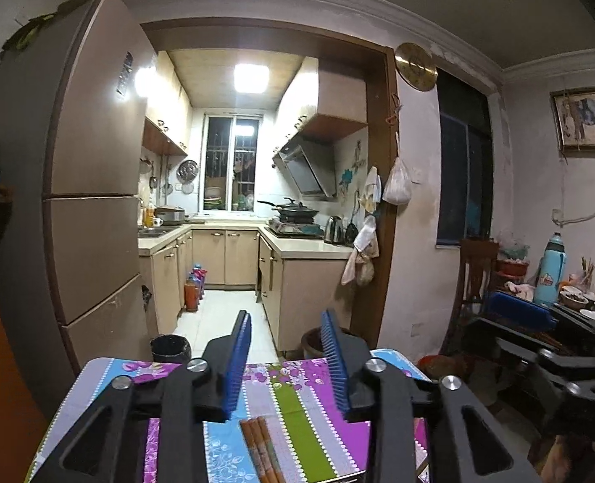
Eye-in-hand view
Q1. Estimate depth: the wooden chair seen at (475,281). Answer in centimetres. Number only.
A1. 158.2

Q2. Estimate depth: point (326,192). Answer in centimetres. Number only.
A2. 214.5

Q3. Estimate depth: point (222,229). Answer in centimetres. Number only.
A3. 285.9

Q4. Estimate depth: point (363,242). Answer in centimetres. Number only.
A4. 146.2

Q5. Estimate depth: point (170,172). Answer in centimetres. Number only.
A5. 296.3

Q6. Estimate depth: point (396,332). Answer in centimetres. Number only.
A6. 152.1

